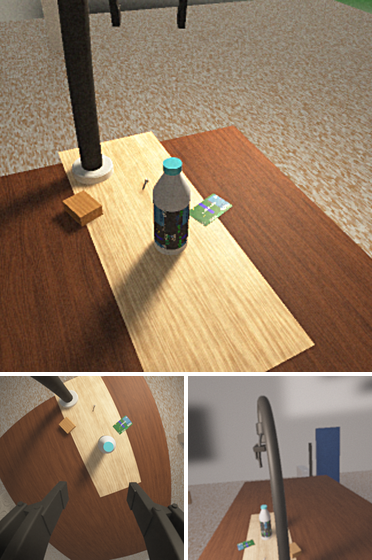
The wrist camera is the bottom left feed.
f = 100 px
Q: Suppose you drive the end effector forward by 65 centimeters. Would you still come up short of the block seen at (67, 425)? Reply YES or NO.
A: NO.
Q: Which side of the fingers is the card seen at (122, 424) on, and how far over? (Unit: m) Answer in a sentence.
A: Compared with the fingertips, the card seen at (122, 424) sits off to the side by 0.112 meters to the right.
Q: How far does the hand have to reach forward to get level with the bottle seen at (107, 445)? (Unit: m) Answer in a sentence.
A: The approach-axis offset between the TCP and the bottle seen at (107, 445) is 0.208 meters.
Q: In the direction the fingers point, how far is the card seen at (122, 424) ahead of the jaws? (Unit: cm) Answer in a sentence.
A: Looking down the gripper's axis, the fingertips are behind the card seen at (122, 424) by 39.0 centimeters.
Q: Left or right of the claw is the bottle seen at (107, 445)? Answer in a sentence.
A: To grasp the bottle seen at (107, 445), the jaws have to slide right.
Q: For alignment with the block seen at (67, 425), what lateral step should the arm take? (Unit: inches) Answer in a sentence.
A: The arm's lateral step to align the jaws with the block seen at (67, 425) is 5.4 inches to the left.
